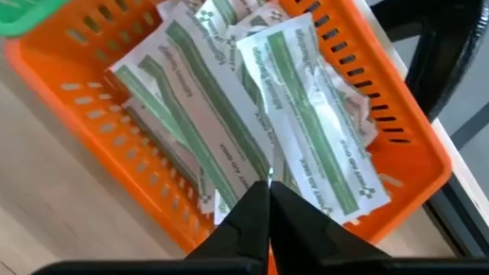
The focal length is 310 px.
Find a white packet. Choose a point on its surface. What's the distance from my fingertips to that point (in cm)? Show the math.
Where the fingertips would meet: pixel (272, 192), depth ≈ 10.9 cm
White packet: pixel (332, 168), depth ≈ 13.6 cm
Ahead = object depth - fingertip depth = 13.6 - 10.9 = 2.7 cm
Right of the fingertips ≈ 3.0 cm
Down from the fingertips ≈ -0.6 cm
Total distance = √(ahead² + right² + down²) = √(2.7² + 3.0² + (-0.6)²) = 4.1 cm
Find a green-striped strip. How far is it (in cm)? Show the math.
Position in the image: (279, 48)
Edge pixels: (273, 34), (350, 212)
Apparent size = √((350 - 273)² + (212 - 34)²) = 194 px
Physical size ≈ 8.5 cm
Depth = focal length · physical size / apparent size = 310 · 8.5 / 194 = 13.6 cm
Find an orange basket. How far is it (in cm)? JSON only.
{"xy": [62, 55], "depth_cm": 11.8}
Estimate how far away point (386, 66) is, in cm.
12.5
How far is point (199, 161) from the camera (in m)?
0.136
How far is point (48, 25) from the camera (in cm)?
10.1
